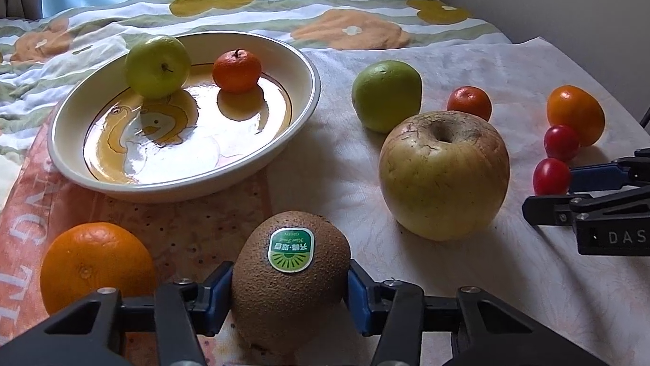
<question>A vertical line sweeps across the photo from right to left. Which does it reach last, the orange at (92,255) or the brown kiwi?</question>
<answer>the orange</answer>
<question>So that the arms' paths don't cross, which object should the left-hand arm in the image handle, the orange at (92,255) or the brown kiwi?</question>
<answer>the orange</answer>
